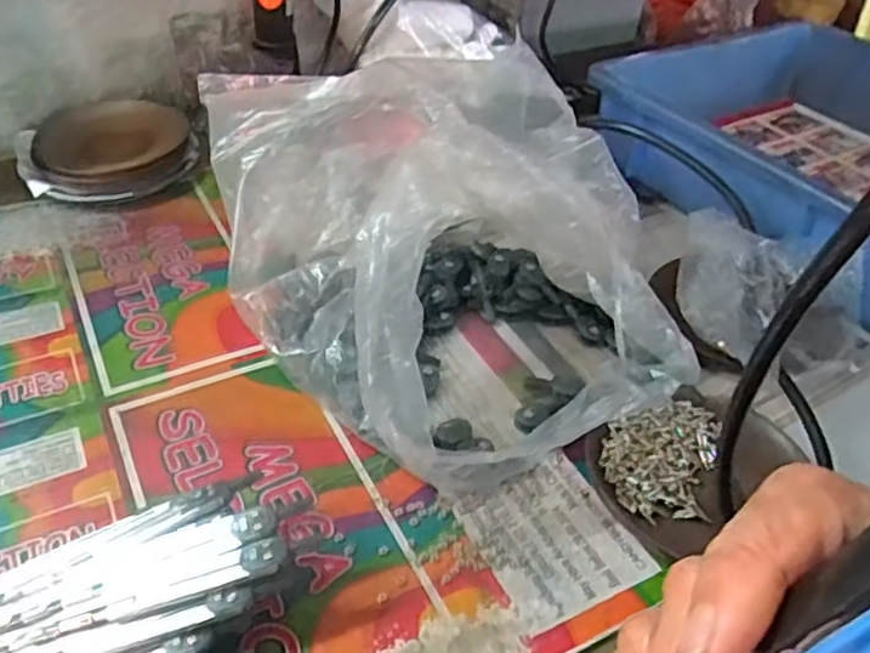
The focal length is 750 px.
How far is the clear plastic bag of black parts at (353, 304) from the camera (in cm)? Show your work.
Endpoints: (232, 301), (661, 304)
Physical size ≈ 26.3 cm
Apparent size = sqrt((661 - 232)^2 + (304 - 301)^2) = 429 px
Distance = focal length * physical size / apparent size = 750 * 26.3 / 429 = 46.0 cm
